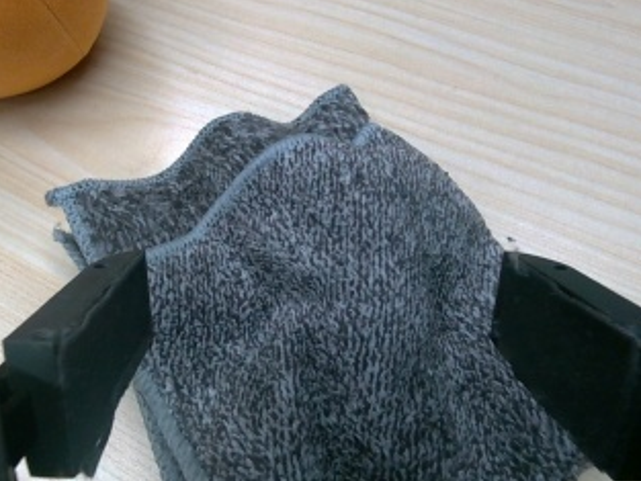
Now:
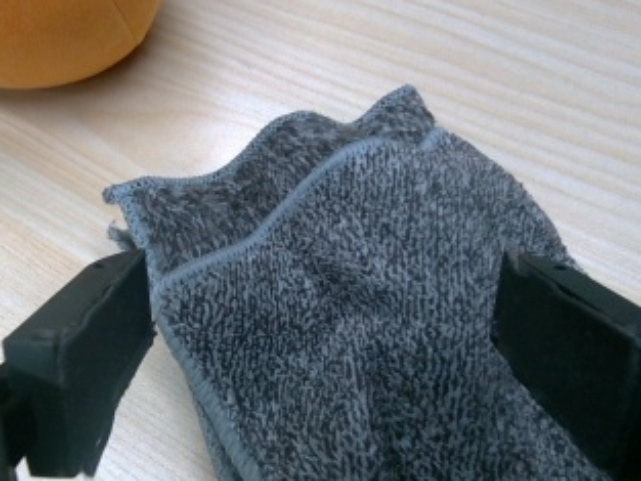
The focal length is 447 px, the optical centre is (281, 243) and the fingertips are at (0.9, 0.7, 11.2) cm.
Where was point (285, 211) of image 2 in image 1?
[222, 207]
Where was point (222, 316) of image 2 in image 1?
[158, 307]
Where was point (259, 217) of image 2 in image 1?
[199, 215]
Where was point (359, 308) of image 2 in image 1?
[291, 295]
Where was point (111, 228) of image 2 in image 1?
[56, 230]
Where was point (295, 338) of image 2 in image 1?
[233, 327]
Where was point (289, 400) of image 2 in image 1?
[225, 385]
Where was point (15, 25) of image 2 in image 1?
out of view
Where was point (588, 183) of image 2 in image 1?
[516, 171]
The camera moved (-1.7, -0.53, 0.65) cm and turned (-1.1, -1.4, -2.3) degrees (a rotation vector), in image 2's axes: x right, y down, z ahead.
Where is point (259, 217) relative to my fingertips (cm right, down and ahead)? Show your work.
Same point in image 1: (199, 215)
Lens distortion: small
With the camera's turn undone = (199, 215) rotated by (1.1, 1.4, 2.3) degrees = (211, 203)
Shift in x = 211 − 259 = -48 px
Pixels from centre = 211 − 281 = -70 px
Depth = (focal length × move right − pixels from centre × move ahead) / shift = (447 × (-1.7) − (-70) × 0.65) / (-48) = (-759.9 − (-45.5)) / (-48) = -714.4 / (-48) = 14.9 cm
Right of the camera = (x − centre x) × depth / focal length = (259 − 281) × 14.9 / 447 = -0.7 cm
Down from the camera = (y − centre y) × depth / focal length = (217 − 243) × 14.9 / 447 = -0.9 cm
Offset = (right, down, depth) − fingertips = (-0.7, -0.9, 14.9) − (0.9, 0.7, 11.2) = (-1.6, -1.6, 3.7) cm
Between the fingers? no
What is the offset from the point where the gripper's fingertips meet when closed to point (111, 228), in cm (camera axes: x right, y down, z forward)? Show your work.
Same point in image 1: (56, 230)
Lens distortion: small
With the camera's turn undone = (56, 230) rotated by (1.1, 1.4, 2.3) degrees = (70, 213)
Shift in x = 70 − 111 = -41 px
Pixels from centre = 70 − 281 = -211 px
Depth = (focal length × move right − pixels from centre × move ahead) / shift = (447 × (-1.7) − (-211) × 0.65) / (-41) = (-759.9 − (-137.15)) / (-41) = -622.75 / (-41) = 15.2 cm
Right of the camera = (x − centre x) × depth / focal length = (111 − 281) × 15.2 / 447 = -5.8 cm
Down from the camera = (y − centre y) × depth / focal length = (228 − 243) × 15.2 / 447 = -0.5 cm
Offset = (right, down, depth) − fingertips = (-5.8, -0.5, 15.2) − (0.9, 0.7, 11.2) = (-6.7, -1.2, 4.0) cm
Between the fingers? no
